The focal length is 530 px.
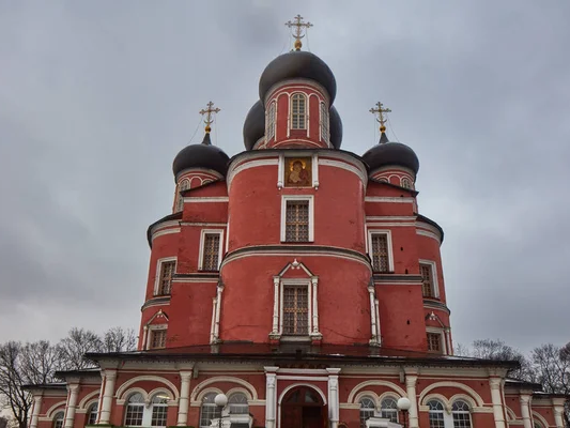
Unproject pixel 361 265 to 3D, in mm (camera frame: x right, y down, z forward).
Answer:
(3011, 2028, 20747)

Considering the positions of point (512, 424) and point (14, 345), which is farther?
point (14, 345)

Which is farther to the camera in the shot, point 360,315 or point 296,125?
point 296,125

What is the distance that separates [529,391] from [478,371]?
4.24 m

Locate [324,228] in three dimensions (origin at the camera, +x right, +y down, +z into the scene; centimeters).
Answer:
(155, 56, 2072)

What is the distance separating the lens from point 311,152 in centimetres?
2176

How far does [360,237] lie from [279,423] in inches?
329

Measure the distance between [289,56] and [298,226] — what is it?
9.04 m

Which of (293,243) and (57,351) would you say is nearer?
(293,243)

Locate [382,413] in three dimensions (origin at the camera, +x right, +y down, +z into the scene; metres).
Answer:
(2.97, 6.08, 16.18)

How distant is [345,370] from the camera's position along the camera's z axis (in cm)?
1642

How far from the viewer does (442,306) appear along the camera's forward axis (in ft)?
88.0

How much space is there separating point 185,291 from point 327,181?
25.5 ft

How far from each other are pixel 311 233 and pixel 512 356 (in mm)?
42011

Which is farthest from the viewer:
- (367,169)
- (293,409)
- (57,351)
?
(57,351)

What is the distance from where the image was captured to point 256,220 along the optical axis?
68.9 ft

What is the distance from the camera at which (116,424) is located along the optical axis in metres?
16.3

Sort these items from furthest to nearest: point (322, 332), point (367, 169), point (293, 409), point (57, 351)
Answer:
1. point (57, 351)
2. point (367, 169)
3. point (322, 332)
4. point (293, 409)

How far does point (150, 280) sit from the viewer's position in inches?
1089

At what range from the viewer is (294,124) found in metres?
24.0

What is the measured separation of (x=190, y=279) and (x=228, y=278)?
3.06 meters

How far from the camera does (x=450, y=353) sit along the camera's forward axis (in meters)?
26.6

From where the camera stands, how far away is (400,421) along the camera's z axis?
15.9 meters
